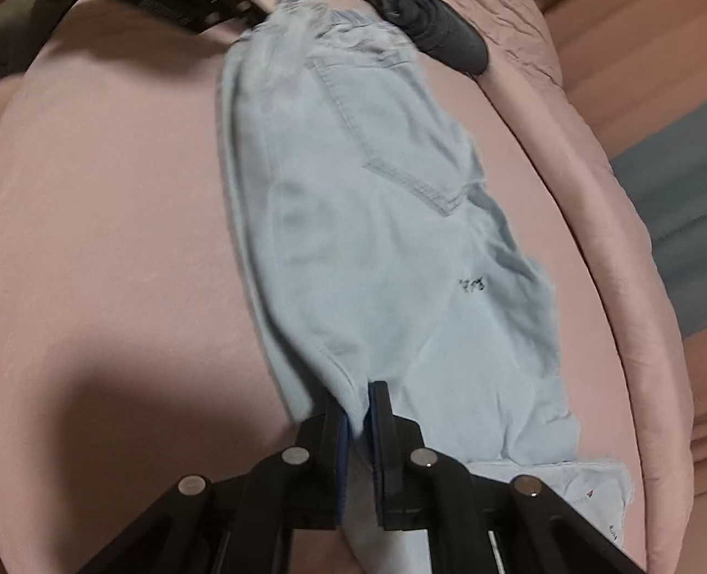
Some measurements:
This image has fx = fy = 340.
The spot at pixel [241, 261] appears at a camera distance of 10.3 cm.
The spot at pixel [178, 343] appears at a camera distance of 8.7 cm.
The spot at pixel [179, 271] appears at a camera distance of 9.5 cm.
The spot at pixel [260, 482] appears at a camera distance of 6.2 cm.
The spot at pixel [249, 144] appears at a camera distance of 12.2 cm.
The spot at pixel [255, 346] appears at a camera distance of 9.4 cm.
